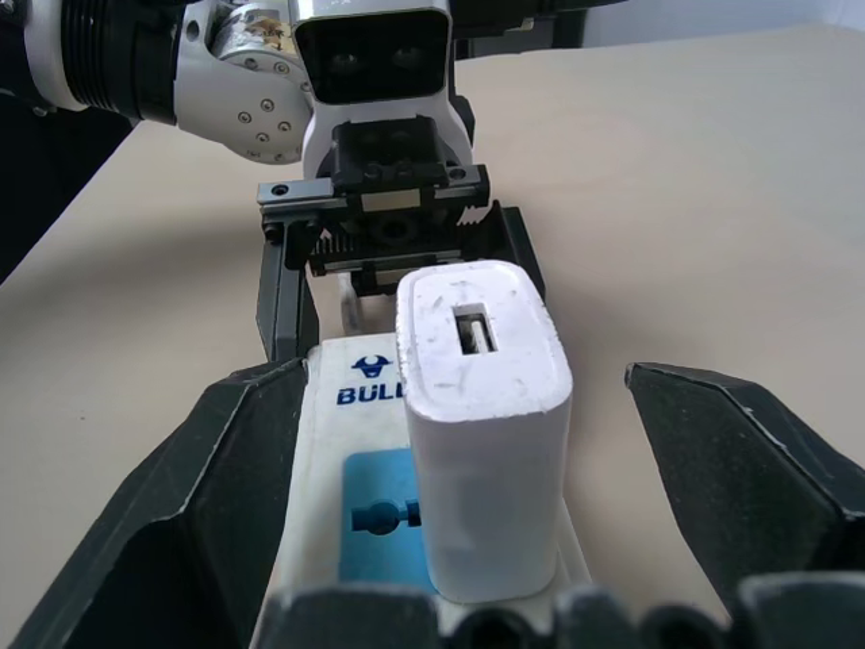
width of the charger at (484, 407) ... 0.024 meters
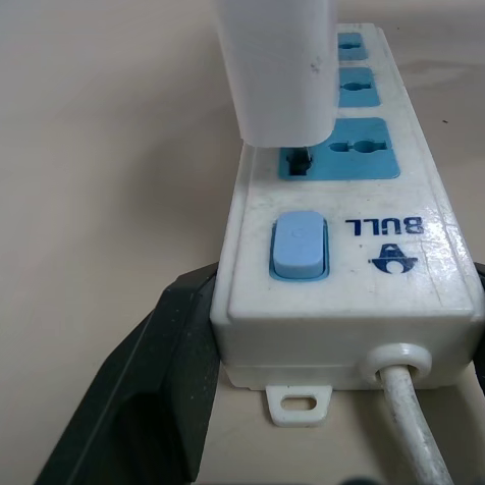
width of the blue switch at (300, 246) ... 0.012 meters
